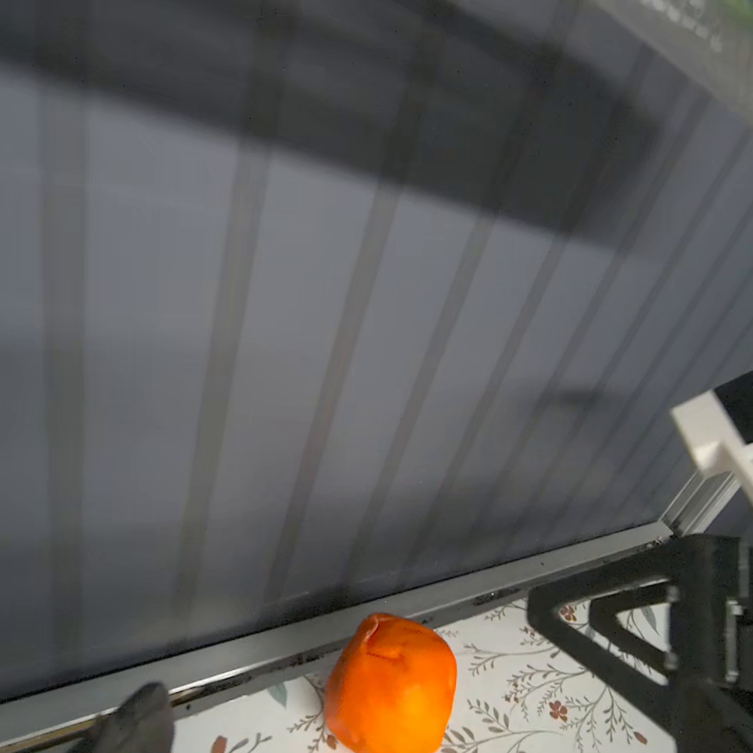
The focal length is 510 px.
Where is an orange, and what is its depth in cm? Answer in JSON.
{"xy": [393, 678], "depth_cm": 26.9}
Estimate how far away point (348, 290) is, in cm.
23.5
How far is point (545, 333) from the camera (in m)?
0.324
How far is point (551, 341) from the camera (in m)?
0.331
